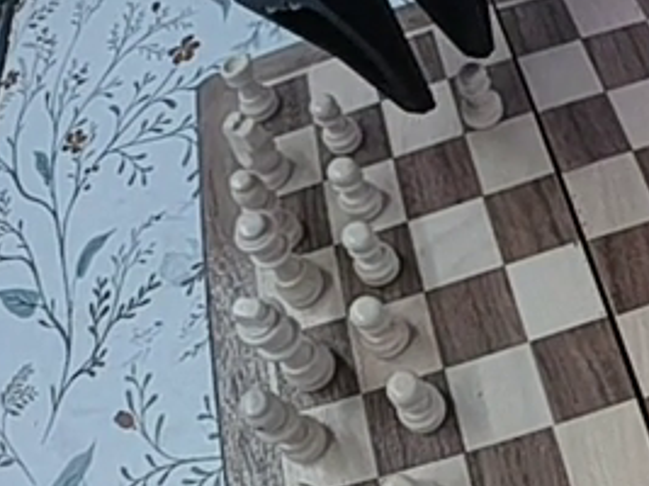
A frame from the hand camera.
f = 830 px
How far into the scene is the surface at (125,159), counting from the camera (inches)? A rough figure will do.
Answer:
16 inches
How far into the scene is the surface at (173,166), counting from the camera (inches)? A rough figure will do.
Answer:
16 inches
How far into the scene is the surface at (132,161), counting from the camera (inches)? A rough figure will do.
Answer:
16 inches
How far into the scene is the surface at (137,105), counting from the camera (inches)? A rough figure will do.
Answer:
17 inches
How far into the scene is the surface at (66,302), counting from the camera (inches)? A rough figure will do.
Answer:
15 inches
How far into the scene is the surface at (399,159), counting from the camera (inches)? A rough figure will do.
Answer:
13 inches
